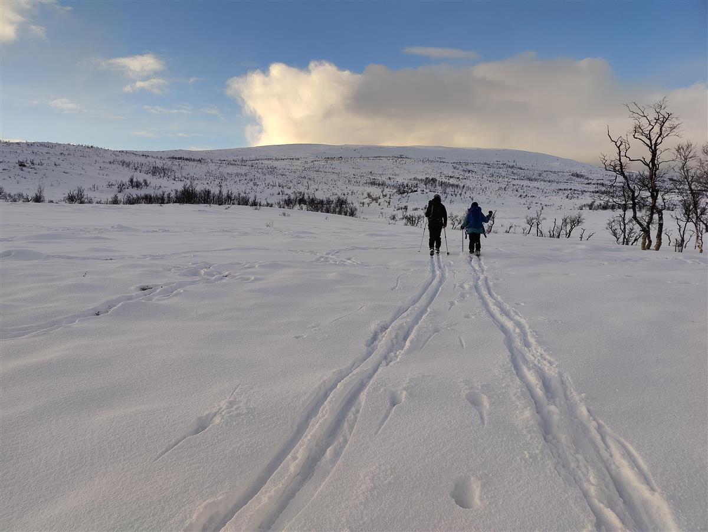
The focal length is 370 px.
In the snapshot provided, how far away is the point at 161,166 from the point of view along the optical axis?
3534 centimetres

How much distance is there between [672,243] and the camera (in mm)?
14312

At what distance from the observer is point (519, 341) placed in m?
3.88

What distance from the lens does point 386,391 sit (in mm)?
2852

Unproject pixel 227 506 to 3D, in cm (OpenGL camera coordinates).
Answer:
(-63, -121, -186)

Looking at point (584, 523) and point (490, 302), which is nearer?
point (584, 523)

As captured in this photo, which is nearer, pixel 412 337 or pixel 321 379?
pixel 321 379

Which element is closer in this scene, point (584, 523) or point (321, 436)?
point (584, 523)

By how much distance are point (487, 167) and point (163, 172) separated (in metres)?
57.4

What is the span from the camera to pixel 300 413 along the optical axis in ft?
8.39

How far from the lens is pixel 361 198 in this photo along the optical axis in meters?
30.0

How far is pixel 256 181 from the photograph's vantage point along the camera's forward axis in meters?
35.3

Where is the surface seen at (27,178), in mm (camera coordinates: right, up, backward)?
(-20156, 5408, -22922)

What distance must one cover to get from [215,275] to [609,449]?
18.0ft

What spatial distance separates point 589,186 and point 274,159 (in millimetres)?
50741

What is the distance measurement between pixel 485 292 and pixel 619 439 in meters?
3.55

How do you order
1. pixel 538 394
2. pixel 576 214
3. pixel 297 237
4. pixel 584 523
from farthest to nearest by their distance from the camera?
pixel 576 214, pixel 297 237, pixel 538 394, pixel 584 523

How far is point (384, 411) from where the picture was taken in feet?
8.49

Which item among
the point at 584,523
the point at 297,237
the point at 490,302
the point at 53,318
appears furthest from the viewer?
the point at 297,237

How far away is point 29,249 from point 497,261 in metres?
9.23

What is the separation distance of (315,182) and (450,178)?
18265 millimetres

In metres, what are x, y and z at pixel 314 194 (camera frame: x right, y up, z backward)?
(-3.23, 5.81, -30.12)

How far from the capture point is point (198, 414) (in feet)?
8.20
